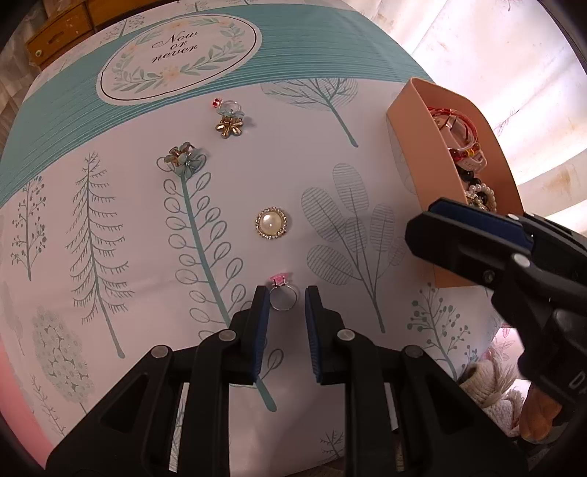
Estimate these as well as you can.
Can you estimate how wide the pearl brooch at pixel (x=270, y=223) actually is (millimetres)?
Best guess: 20mm.
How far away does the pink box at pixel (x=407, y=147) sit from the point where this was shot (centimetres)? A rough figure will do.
I'd say 17cm.
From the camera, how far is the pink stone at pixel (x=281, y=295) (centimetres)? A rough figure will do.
13cm.
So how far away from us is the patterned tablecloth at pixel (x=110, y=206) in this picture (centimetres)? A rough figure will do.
The patterned tablecloth at pixel (x=110, y=206) sits about 13cm away.
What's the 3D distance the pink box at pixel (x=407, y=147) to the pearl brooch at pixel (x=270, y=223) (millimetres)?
Around 138mm.
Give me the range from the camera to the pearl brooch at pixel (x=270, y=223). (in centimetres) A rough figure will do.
Close to 14cm.
